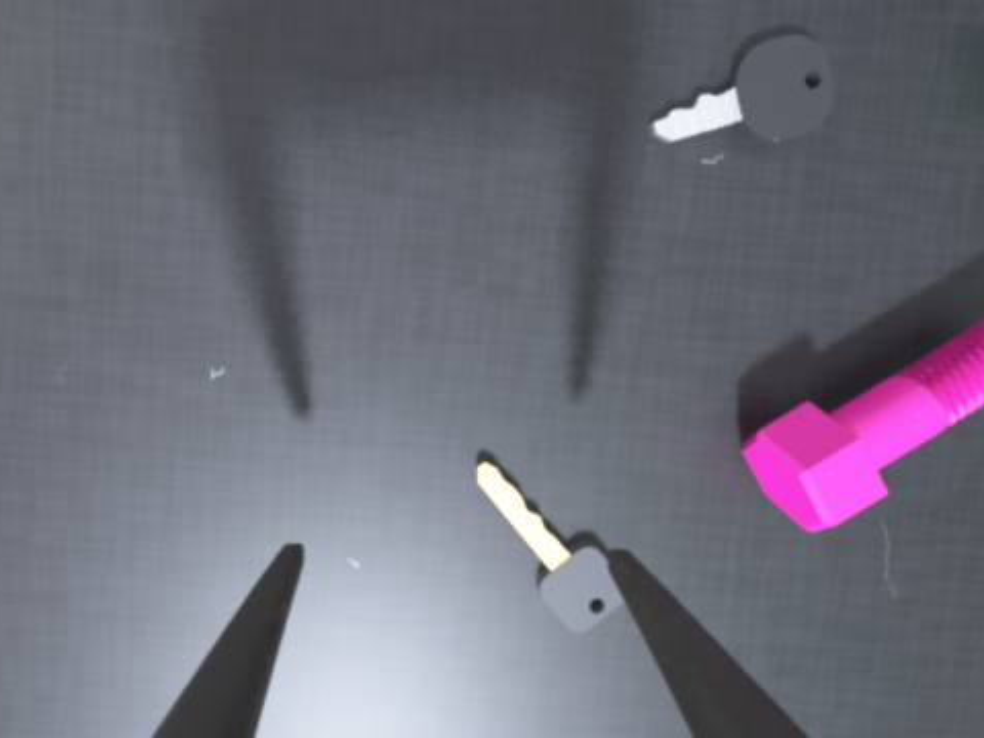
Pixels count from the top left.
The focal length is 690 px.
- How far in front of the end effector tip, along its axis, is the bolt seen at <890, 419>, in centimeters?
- Around 2.4 centimeters
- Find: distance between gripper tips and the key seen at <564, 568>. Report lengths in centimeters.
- Around 4.5 centimeters
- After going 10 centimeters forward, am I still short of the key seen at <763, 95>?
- No
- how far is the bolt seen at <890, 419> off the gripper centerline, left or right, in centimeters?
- Right by 9.9 centimeters
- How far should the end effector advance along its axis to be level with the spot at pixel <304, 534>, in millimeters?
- Around 28 millimeters
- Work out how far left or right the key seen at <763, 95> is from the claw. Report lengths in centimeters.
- Right by 7.2 centimeters
